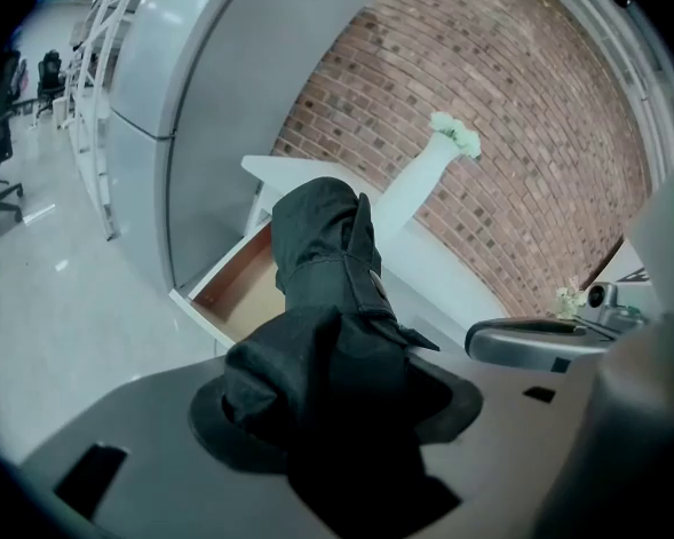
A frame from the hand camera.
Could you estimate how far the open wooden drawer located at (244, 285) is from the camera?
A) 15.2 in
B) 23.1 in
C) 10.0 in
A

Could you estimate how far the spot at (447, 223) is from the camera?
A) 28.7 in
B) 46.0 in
A

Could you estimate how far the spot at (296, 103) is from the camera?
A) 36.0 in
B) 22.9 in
B

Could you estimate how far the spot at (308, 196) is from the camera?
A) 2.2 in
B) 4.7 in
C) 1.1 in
B

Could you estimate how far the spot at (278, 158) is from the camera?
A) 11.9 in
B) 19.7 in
A

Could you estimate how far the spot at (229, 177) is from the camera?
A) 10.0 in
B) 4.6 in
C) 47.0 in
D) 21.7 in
D

